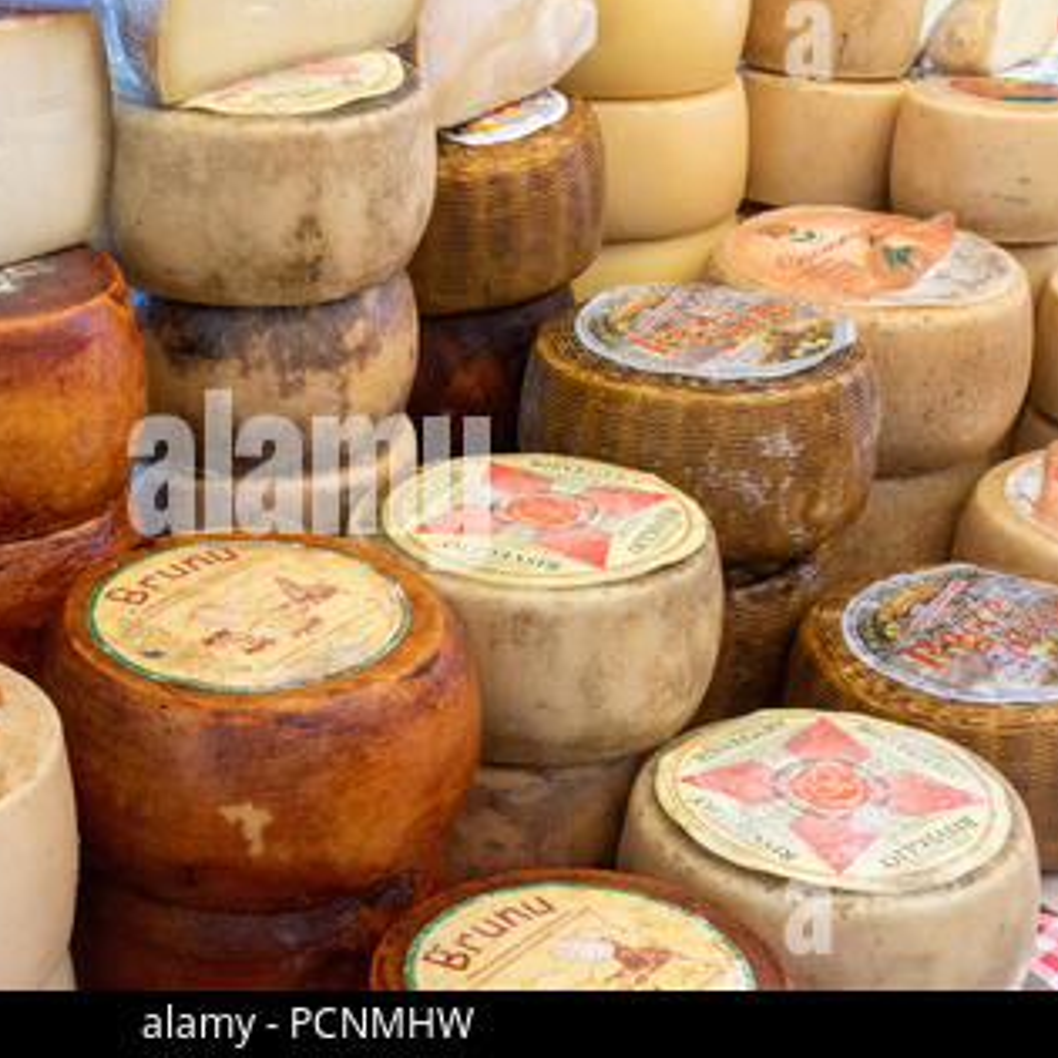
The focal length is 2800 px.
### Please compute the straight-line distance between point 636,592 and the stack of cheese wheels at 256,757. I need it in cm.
~25.3 centimeters

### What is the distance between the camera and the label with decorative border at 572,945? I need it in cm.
~125.5 centimeters

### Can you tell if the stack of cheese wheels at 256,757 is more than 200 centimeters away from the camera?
no

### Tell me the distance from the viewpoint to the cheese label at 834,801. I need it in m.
~1.376 meters

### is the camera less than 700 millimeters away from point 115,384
no

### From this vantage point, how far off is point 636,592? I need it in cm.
~140.5 centimeters

